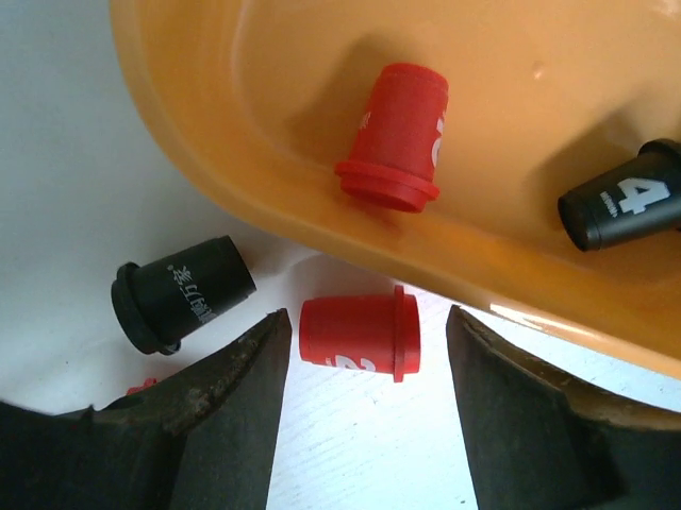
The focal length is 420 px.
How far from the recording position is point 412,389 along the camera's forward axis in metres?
0.18

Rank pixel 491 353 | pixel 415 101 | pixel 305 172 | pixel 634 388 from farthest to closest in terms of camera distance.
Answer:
pixel 634 388, pixel 305 172, pixel 415 101, pixel 491 353

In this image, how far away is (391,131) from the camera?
5.04 inches

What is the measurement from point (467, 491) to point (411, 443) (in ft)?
0.14

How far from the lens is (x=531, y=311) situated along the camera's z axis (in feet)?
0.35

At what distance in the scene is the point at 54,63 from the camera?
0.463ft

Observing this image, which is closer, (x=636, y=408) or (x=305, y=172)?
(x=636, y=408)

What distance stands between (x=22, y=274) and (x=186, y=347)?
6.7cm

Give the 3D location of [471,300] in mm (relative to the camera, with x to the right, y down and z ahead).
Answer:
(33, 11, 105)

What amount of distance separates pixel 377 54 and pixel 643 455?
138 mm

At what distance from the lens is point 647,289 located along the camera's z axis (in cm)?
17.7

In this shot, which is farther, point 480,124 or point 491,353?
point 480,124

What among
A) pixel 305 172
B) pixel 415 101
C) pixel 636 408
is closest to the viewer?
pixel 636 408

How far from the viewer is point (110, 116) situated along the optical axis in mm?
147

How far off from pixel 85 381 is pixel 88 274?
1.84 inches

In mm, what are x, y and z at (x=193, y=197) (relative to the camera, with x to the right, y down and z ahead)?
(-55, -22, 156)

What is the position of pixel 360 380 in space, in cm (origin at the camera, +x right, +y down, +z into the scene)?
(0.8, 5.4, 18.0)

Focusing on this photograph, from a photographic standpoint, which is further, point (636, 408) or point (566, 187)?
point (566, 187)

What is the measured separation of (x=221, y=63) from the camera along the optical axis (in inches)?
5.29

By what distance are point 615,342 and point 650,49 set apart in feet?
0.39

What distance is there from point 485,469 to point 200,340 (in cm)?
11.6

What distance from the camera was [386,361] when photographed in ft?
0.47

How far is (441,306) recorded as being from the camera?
0.17 metres
